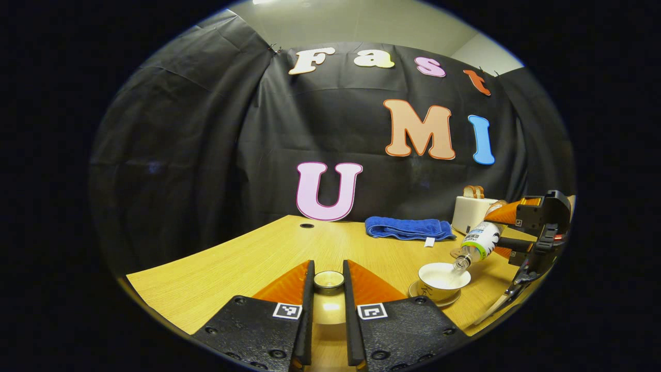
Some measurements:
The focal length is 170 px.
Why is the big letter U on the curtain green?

The letter U isn't green; it's pink.

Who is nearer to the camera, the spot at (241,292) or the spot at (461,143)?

It looks like the spot at (241,292) is nearer.

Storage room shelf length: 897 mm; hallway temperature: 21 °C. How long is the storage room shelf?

897 mm

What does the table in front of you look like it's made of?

Light-colored wood

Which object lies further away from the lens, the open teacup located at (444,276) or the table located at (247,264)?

the table

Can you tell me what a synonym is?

A synonym is a word that means the same or nearly the same as another word.

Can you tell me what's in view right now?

I see my gripper over a table with a folded blue towel, a white cup on a saucer and another gripper holding a bottle at the cup, with colorful letters on a black curtain behind.

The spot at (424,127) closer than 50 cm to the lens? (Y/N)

N

